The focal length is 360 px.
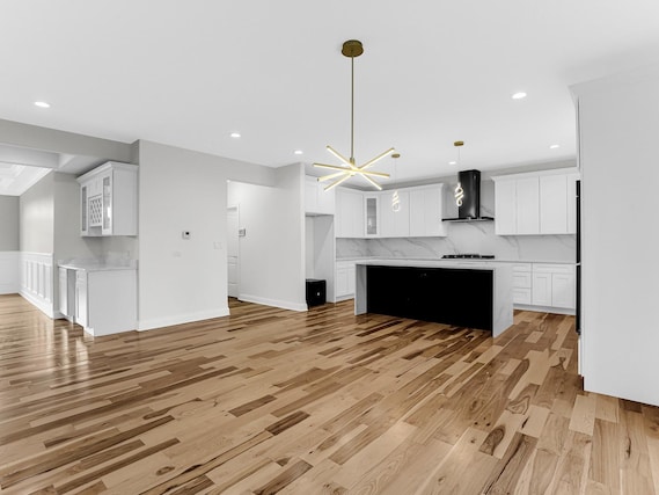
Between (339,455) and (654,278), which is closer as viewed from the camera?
(339,455)

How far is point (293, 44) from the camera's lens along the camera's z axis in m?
2.62

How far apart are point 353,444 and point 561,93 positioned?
11.9 feet

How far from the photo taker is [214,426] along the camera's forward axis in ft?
7.58

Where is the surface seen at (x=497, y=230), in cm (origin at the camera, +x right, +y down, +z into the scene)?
(306, -32, 677)

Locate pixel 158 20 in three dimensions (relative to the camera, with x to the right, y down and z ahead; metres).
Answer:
(-1.11, -1.47, 2.31)

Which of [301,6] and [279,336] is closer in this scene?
[301,6]

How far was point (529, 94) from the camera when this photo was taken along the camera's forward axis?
3.58m

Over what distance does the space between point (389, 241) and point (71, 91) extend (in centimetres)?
665

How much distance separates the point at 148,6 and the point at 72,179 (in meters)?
4.74

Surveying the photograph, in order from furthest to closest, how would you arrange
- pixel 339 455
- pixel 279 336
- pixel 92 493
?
1. pixel 279 336
2. pixel 339 455
3. pixel 92 493

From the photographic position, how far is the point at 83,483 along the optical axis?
1.72 meters

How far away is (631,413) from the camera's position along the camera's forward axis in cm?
256

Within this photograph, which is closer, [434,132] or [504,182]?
[434,132]

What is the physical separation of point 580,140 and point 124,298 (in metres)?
5.29

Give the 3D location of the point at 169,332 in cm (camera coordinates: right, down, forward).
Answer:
(-214, 113, 476)

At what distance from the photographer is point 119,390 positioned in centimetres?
285

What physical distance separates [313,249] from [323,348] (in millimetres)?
3802

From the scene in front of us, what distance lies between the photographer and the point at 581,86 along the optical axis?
2920mm

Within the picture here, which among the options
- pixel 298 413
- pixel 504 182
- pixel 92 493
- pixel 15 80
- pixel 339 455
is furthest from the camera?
pixel 504 182

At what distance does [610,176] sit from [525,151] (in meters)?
3.15

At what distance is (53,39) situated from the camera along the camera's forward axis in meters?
2.48

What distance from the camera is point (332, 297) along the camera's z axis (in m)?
7.27
